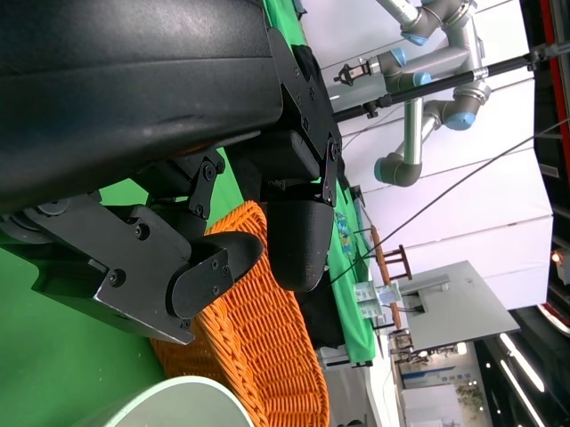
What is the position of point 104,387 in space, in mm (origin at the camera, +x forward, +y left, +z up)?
(249, 135, -125)

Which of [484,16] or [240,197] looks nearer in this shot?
[240,197]

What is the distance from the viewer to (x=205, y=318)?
0.811ft

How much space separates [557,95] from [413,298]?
11.561ft

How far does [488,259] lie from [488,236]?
167 millimetres

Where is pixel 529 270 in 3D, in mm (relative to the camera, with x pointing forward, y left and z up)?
(2019, -1398, -332)

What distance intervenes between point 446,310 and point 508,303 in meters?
1.139

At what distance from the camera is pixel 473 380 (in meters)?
4.721

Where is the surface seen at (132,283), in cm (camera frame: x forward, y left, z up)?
(7.1, 3.3, -1.4)

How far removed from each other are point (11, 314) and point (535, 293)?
2.563m

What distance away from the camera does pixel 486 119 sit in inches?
69.70

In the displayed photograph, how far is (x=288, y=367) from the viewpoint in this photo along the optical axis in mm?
440

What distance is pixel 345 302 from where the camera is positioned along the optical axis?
94.1 cm

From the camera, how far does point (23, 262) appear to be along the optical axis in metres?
0.221

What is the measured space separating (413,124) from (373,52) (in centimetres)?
61.4

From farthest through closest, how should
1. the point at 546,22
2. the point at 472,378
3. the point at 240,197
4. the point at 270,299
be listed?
the point at 472,378
the point at 546,22
the point at 240,197
the point at 270,299

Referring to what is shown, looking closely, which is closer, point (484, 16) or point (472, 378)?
point (484, 16)

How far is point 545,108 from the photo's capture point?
3925 millimetres

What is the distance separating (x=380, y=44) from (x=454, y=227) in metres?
1.053

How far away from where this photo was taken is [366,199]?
2.062 metres

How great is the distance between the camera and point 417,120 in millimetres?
1321

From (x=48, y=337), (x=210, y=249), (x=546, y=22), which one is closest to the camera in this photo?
(x=210, y=249)

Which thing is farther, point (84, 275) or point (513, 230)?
point (513, 230)
